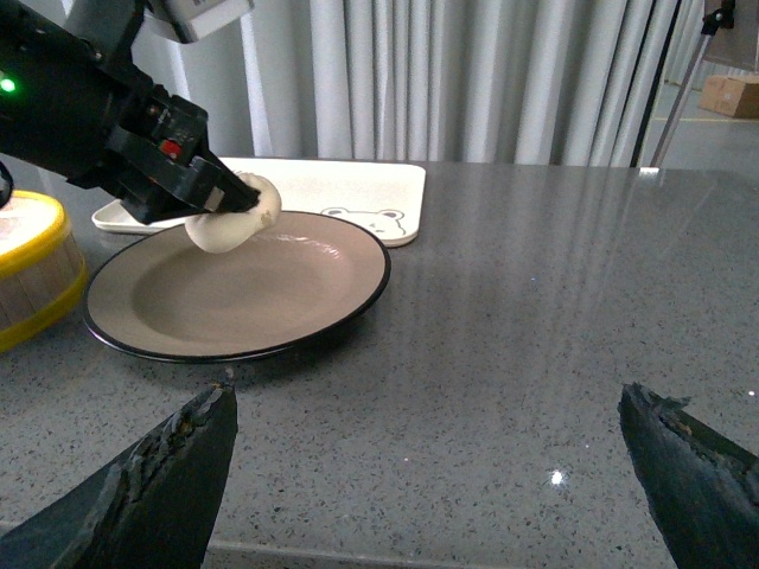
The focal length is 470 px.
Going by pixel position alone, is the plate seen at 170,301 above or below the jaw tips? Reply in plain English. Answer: In the picture, the plate seen at 170,301 is above the jaw tips.
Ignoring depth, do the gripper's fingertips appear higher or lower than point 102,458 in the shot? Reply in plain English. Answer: The gripper's fingertips are higher in the shot.
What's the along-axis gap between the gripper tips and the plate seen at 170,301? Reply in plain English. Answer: Estimated 235 mm.
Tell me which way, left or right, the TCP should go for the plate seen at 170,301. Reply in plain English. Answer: Left.
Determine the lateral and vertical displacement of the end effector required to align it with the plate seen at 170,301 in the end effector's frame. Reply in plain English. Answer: Shift 172 mm left and 121 mm down.
